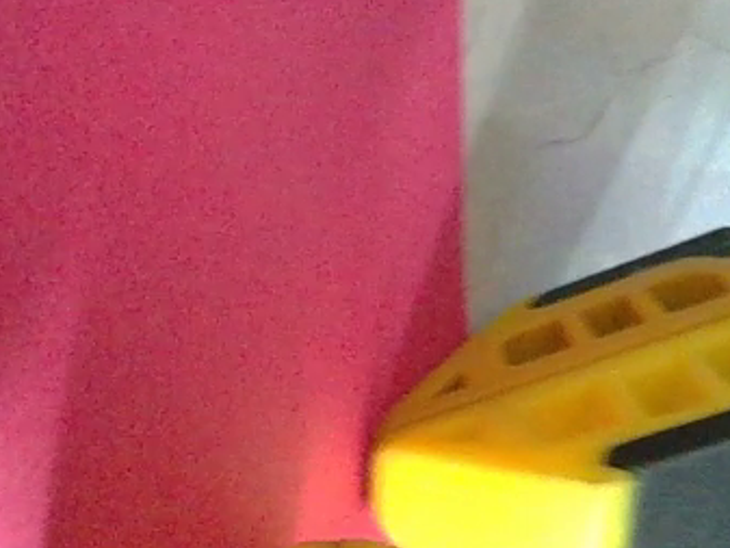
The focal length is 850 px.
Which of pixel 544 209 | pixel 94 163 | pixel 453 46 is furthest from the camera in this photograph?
pixel 544 209

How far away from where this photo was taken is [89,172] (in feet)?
0.250

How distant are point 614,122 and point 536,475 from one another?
9.0cm

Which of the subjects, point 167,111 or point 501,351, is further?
point 501,351

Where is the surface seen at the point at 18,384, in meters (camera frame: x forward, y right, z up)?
(0.076, -0.031, -0.010)

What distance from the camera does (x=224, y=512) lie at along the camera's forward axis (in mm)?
103

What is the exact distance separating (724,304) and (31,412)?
0.303 ft

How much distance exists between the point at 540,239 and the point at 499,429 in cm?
5.2

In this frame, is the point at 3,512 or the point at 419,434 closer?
the point at 3,512

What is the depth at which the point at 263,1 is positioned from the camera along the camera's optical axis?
0.088 metres

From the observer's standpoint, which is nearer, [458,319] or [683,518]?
[683,518]

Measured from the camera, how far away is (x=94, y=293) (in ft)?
0.262

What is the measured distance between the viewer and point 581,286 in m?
0.140

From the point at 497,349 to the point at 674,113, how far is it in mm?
95

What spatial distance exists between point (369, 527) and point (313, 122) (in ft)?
0.212

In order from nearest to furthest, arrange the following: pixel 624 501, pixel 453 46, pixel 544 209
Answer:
pixel 624 501 < pixel 453 46 < pixel 544 209

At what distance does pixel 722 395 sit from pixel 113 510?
0.072 metres

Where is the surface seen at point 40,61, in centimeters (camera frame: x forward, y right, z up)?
(7.0, -2.7, 1.8)

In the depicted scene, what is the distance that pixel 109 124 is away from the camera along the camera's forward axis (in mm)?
77

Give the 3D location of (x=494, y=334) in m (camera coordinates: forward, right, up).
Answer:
(0.137, 0.021, -0.010)

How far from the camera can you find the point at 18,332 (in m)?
0.074

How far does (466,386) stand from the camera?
12.6 cm

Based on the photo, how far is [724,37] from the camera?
0.697 feet
